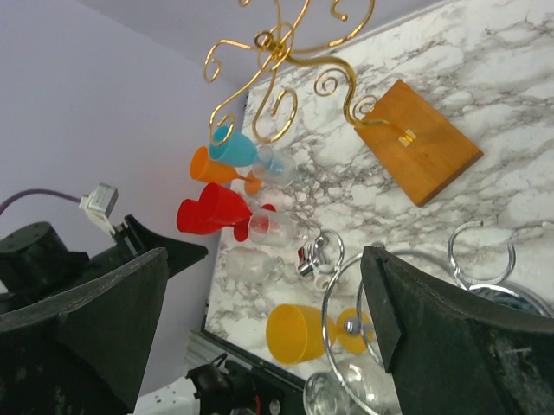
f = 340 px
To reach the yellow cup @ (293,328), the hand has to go right.
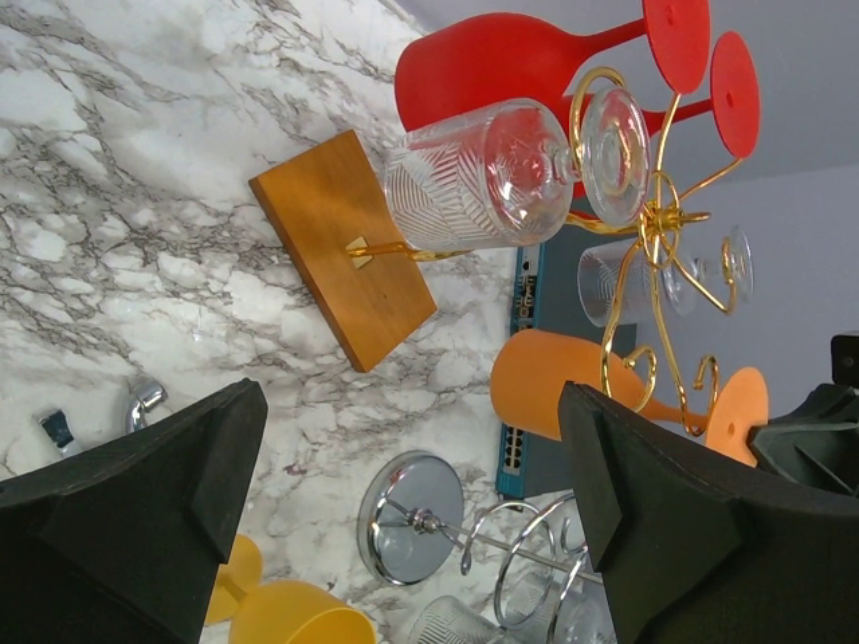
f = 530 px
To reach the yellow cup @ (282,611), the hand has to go left.
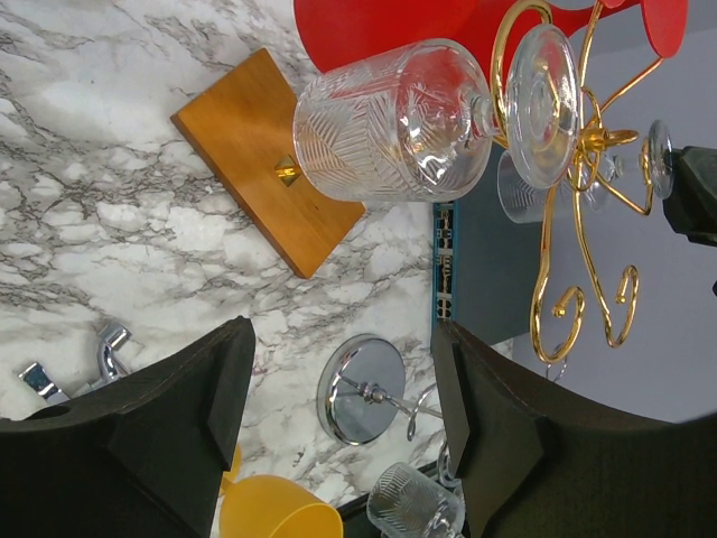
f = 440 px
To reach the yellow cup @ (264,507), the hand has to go left.
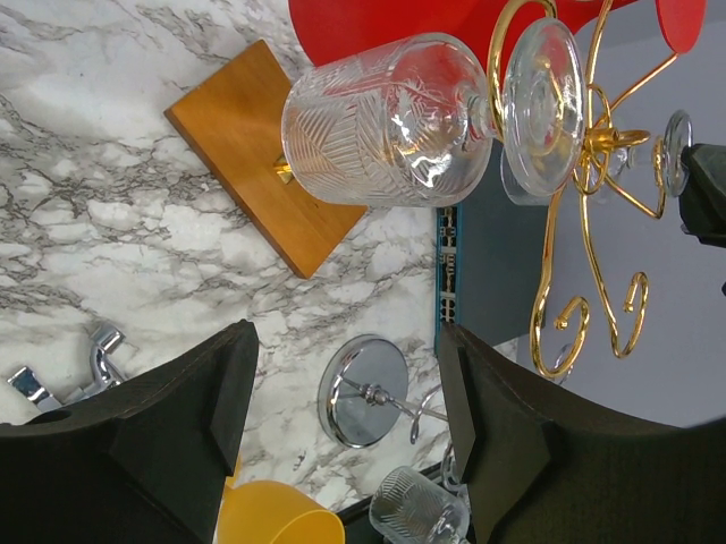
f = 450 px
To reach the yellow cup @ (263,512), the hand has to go left.
